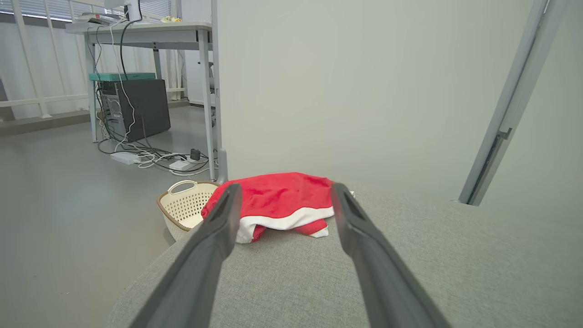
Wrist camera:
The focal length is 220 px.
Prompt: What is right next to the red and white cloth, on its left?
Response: A cream-coloured basket

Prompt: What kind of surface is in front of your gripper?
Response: It is a grey, speckled surface that looks like fabric or carpet.

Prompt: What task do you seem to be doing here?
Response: I seem to be handling the red and white cloth, perhaps to put it in the basket.

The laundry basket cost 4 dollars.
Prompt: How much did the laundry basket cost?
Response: The laundry basket cost 4 dollars.

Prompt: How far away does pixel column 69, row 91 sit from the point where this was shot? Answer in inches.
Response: 85.8 inches

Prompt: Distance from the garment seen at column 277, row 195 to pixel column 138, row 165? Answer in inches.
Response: 57.3 inches

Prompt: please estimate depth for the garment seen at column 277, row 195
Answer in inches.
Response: 14.6 inches

